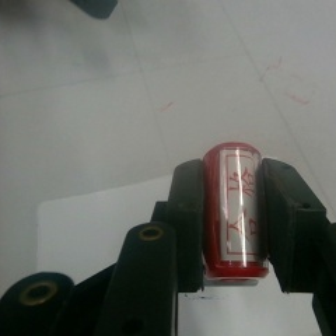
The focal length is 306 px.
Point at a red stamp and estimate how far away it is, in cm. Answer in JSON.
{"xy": [235, 207], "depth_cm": 9.2}
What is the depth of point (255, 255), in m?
0.09
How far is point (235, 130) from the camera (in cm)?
22.0
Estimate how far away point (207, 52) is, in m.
0.26
